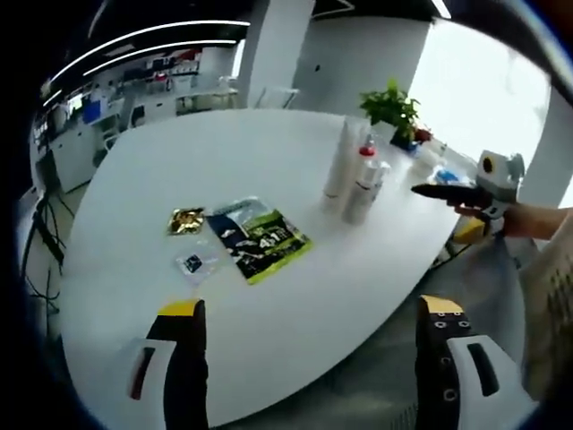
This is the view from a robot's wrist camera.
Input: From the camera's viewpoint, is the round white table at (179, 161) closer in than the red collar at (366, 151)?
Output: no
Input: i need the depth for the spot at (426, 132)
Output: Estimated at 43.9in.
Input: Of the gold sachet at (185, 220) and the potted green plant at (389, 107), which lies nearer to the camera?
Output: Going with the gold sachet.
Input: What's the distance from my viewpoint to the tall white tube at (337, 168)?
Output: Close to 12.7in.
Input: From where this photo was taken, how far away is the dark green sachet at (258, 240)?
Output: That's 11.3in.
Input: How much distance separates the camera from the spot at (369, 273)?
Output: Roughly 11.1in from the viewpoint.
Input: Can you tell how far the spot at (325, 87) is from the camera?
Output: Close to 100.6in.
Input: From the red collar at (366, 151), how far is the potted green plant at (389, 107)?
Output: It comes to 30.9in.
